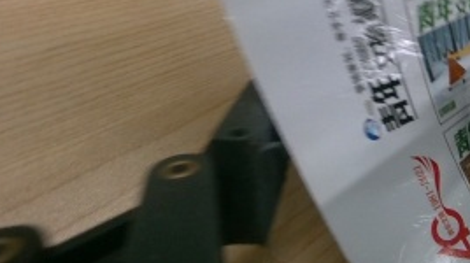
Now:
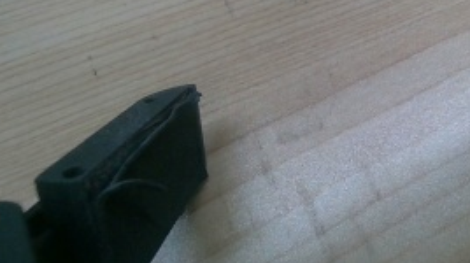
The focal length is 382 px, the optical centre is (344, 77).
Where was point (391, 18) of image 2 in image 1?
[72, 131]
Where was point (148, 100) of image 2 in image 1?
on the gripper
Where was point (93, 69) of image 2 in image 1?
out of view
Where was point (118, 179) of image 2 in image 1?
on the gripper
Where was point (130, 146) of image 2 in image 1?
on the gripper
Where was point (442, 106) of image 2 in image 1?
hidden
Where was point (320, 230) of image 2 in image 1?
out of view
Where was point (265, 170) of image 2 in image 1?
out of view
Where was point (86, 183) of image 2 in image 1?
on the gripper
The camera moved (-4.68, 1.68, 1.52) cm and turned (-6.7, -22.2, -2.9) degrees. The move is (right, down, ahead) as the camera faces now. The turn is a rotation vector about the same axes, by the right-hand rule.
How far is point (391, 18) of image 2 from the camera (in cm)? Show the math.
Same point in image 1: (72, 131)
Lens distortion: small
Without the rotation = (72, 131) rotated by (6.7, 22.2, 2.9) degrees = (254, 72)
Disparity in x = 254 - 391 = -137 px
Pixels from centre = 254 - 344 = -90 px
Depth = (focal length · move right - pixels from centre · move ahead) / disparity = (382 · (-4.68) - (-90) · 1.52) / (-137) = (-1787.76 - (-136.8)) / (-137) = -1650.96 / (-137) = 12.1 cm
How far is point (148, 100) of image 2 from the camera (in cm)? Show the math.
Same point in image 1: it moves with the camera, so can't triangulate
Depth ≈ 7.8 cm
